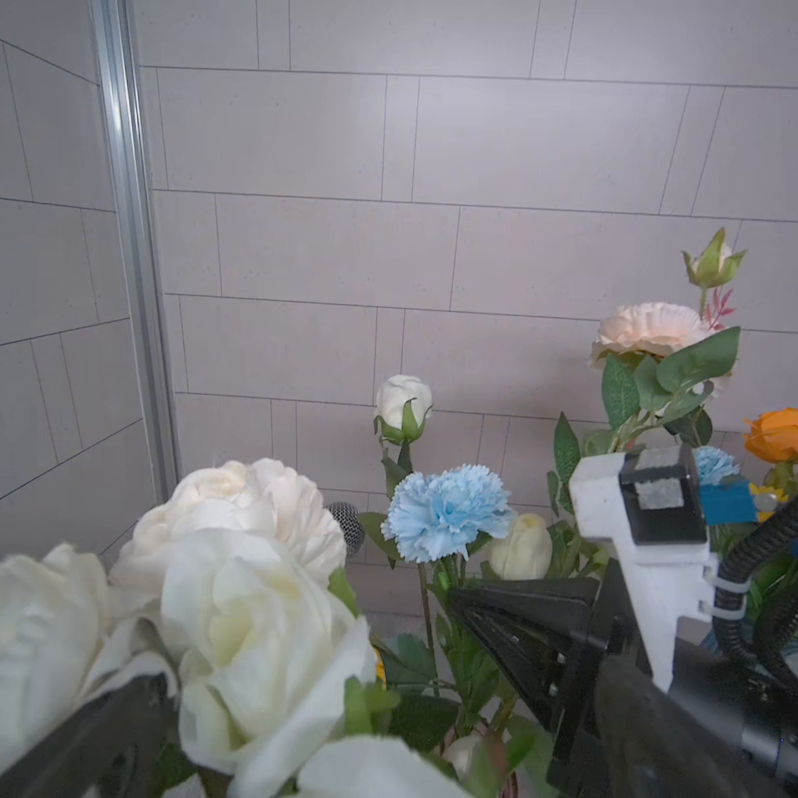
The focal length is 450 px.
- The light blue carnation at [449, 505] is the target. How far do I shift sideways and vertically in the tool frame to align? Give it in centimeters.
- The gripper should go 3 centimeters right and 7 centimeters down.
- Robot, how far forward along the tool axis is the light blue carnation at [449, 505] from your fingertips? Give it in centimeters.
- That'd be 13 centimeters.
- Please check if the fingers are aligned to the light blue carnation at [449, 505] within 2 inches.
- No
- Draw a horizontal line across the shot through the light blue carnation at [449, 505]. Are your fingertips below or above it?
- The fingertips appear below the light blue carnation at [449, 505] in the shot.
